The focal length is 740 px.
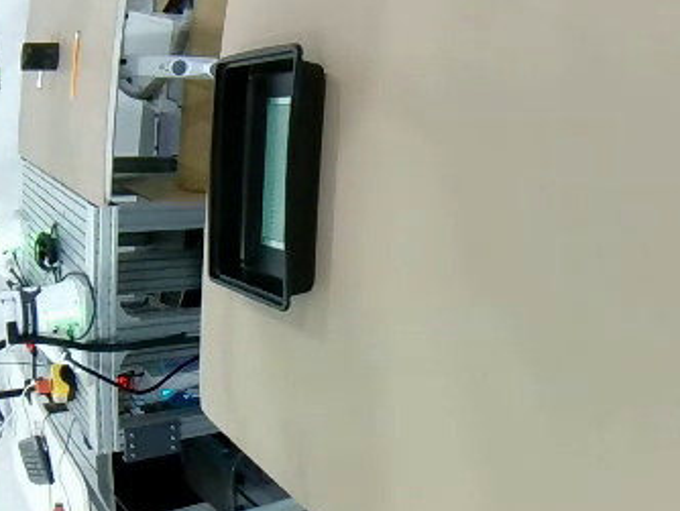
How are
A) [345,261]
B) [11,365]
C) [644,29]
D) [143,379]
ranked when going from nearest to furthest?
[644,29] → [345,261] → [143,379] → [11,365]

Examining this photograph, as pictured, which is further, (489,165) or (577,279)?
(489,165)

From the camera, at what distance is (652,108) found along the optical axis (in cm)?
30.7

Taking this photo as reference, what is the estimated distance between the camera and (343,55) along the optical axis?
50.6 centimetres

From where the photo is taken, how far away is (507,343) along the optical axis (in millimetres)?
386

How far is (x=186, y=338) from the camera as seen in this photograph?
5.665 ft

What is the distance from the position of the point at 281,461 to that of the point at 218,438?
1736 millimetres

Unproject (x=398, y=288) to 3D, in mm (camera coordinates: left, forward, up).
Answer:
(-37, 462, -21)

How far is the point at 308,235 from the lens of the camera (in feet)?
1.735

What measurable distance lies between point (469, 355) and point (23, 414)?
6.965ft

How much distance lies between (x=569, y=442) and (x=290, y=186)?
262 millimetres

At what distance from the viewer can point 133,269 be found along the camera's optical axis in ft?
7.073

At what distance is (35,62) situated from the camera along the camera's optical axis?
73.07 inches

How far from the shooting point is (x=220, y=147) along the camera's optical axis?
0.610 meters

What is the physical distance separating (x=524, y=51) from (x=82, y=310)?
1.446 m

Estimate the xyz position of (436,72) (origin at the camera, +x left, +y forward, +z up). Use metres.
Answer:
(-0.055, 0.426, 0.110)

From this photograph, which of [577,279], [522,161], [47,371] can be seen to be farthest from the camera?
[47,371]

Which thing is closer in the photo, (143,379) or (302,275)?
(302,275)

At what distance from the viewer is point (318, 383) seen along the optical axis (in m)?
0.545

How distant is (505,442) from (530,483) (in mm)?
27

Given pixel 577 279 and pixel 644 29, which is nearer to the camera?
pixel 644 29

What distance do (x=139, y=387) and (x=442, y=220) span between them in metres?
1.773

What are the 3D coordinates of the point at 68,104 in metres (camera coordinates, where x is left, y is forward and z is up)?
(0.691, 1.744, 0.390)
